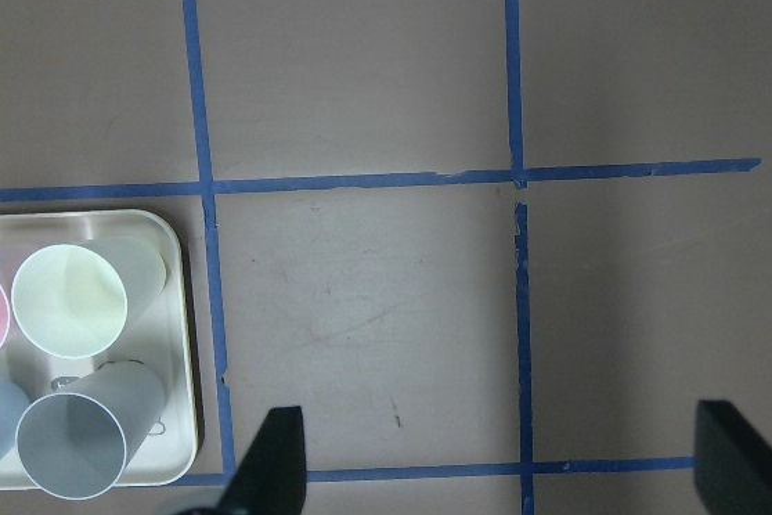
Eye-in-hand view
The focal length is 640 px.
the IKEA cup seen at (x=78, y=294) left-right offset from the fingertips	0.286 meters to the left
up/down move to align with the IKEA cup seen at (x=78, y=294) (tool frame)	0.055 meters down
